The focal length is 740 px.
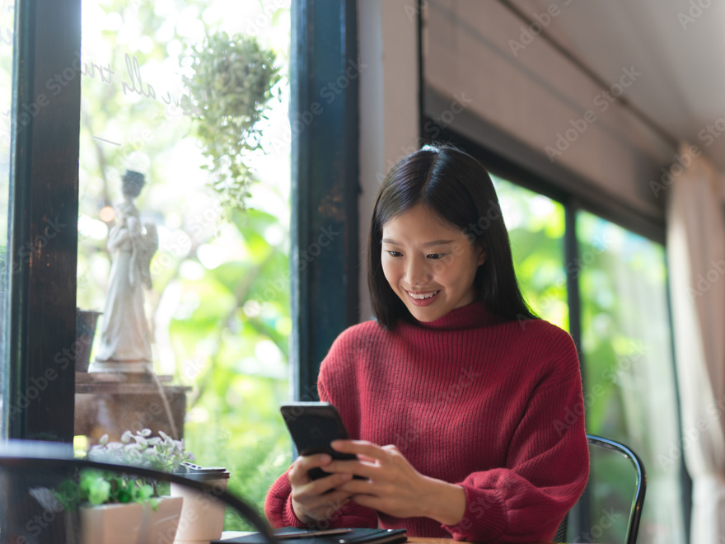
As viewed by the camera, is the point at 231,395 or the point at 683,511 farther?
the point at 683,511

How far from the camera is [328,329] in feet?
6.57

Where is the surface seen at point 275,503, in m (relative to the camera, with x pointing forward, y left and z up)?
(1.33, 0.16, -0.42)

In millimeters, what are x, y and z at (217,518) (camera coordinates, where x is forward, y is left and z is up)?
(1230, 241, -410)

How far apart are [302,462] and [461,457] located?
381 millimetres

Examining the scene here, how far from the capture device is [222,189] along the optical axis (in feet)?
5.76

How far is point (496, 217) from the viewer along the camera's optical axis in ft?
4.45

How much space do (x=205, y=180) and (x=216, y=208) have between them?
0.07 metres

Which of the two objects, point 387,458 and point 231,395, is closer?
point 387,458

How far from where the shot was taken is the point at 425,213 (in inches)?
51.1

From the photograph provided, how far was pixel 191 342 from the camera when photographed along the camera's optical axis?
1.63m

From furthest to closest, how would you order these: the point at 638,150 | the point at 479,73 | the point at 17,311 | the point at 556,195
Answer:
the point at 638,150 > the point at 556,195 > the point at 479,73 > the point at 17,311

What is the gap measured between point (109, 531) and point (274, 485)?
1.30 feet

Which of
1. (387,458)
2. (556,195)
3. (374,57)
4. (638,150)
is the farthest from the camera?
(638,150)

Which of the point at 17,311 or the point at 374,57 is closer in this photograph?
the point at 17,311

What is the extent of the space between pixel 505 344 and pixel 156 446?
66 centimetres

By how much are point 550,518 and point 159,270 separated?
0.90 m

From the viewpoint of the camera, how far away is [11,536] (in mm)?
1060

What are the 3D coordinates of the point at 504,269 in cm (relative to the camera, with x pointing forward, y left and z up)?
(138, -27, 1)

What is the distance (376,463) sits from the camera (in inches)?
41.0

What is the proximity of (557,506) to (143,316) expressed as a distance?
860 mm

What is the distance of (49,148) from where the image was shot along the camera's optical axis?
4.21 feet

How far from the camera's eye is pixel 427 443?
136cm
